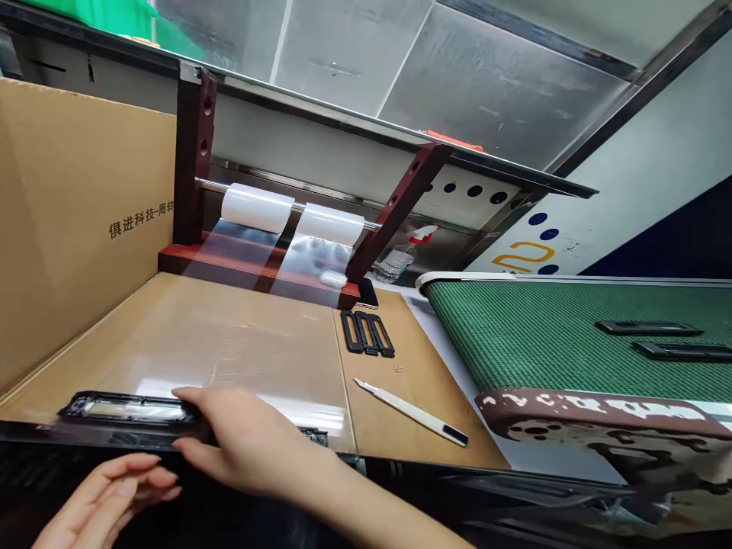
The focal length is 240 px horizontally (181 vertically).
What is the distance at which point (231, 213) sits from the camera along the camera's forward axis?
364 millimetres

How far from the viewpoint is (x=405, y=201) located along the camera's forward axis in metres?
0.42

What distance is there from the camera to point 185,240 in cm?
39.8

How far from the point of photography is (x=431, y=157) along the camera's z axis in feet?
1.25

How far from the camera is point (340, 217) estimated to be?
420 mm

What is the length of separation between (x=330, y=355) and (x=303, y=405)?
10.8cm

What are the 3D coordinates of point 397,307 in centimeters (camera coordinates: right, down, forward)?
(7.1, 10.7, 62.3)

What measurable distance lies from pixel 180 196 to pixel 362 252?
361 mm

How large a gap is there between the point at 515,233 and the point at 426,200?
0.998 feet

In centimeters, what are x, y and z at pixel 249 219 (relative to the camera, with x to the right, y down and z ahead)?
(-20.3, -12.9, 38.2)

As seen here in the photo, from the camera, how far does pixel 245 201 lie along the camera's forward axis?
35.7cm

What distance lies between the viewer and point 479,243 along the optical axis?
2.440ft

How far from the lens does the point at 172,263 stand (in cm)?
38.2

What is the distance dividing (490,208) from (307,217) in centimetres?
51.7

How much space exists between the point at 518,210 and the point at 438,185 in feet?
0.70

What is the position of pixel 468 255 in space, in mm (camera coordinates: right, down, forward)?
(282, -71, 775)

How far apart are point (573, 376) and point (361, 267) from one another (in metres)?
0.35

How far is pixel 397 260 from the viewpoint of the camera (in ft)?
2.31
